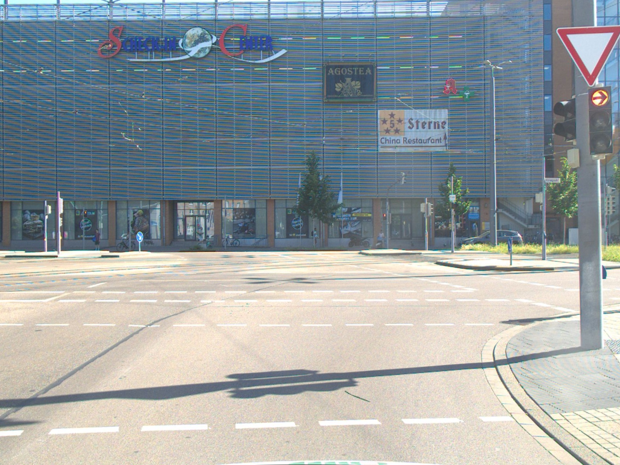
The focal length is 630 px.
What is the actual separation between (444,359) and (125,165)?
59123 mm

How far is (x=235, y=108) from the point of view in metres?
62.6

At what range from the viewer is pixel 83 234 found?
2492 inches

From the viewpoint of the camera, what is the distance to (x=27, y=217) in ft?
208

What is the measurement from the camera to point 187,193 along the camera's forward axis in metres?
62.7

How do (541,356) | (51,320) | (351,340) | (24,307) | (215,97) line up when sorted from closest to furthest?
(541,356), (351,340), (51,320), (24,307), (215,97)

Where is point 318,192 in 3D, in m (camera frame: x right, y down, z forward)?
(0.76, -3.31, 54.10)

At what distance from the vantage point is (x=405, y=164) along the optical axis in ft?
205

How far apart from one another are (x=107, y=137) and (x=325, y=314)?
56651 millimetres

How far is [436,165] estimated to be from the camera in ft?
205

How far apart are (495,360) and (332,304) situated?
17.6 ft

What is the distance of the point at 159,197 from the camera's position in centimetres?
6264

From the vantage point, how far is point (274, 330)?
952cm

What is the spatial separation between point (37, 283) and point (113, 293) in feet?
13.5

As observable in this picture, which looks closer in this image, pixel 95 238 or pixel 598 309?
pixel 598 309

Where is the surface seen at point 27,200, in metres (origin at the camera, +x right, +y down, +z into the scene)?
(-28.43, -3.10, 62.81)

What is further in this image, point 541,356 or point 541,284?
point 541,284

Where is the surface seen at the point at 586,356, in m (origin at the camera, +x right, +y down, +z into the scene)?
(3.31, 1.41, 7.54)

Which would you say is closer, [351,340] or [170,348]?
[170,348]

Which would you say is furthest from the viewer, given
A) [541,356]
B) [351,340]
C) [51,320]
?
[51,320]

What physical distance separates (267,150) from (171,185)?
10.2 metres

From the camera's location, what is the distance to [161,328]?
31.3 ft

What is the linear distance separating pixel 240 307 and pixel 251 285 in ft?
14.2
